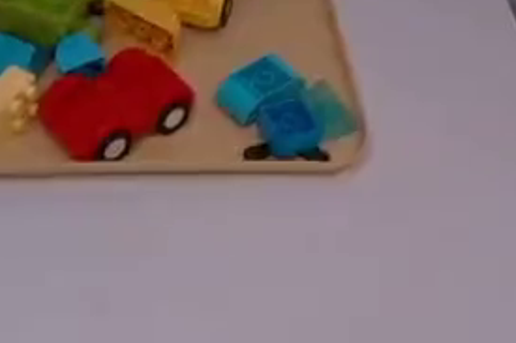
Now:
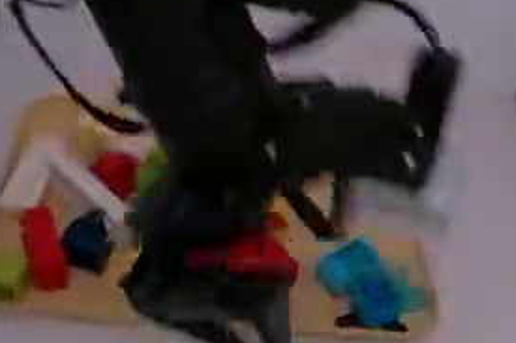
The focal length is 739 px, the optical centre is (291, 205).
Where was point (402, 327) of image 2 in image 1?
[323, 154]
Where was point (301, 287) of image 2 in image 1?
[198, 118]
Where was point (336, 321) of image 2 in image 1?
[243, 154]
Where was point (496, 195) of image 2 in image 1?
[432, 0]
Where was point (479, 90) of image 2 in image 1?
out of view
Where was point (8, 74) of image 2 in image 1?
out of view
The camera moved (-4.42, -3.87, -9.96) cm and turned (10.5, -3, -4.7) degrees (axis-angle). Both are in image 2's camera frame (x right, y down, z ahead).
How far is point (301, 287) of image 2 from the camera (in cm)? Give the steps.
Same point in image 1: (198, 118)
Lens distortion: small
Without the rotation = (198, 118) rotated by (-10.5, 3, 4.7) degrees = (239, 248)
Parallax in x = 239 - 301 = -62 px
Pixels from centre = 239 - 291 = -52 px
Depth = (focal length * move right - pixels from centre * move ahead) / parallax = (739 * (-4.42) - (-52) * (-9.96)) / (-62) = (-3266.38 - 517.92) / (-62) = -3784.3 / (-62) = 61.0 cm
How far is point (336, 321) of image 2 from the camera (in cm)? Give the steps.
Same point in image 1: (243, 154)
Lens distortion: small
Without the rotation = (243, 154) rotated by (-10.5, 3, 4.7) degrees = (280, 288)
Parallax in x = 280 - 336 = -56 px
Pixels from centre = 280 - 291 = -11 px
Depth = (focal length * move right - pixels from centre * move ahead) / parallax = (739 * (-4.42) - (-11) * (-9.96)) / (-56) = (-3266.38 - 109.56) / (-56) = -3375.94 / (-56) = 60.3 cm
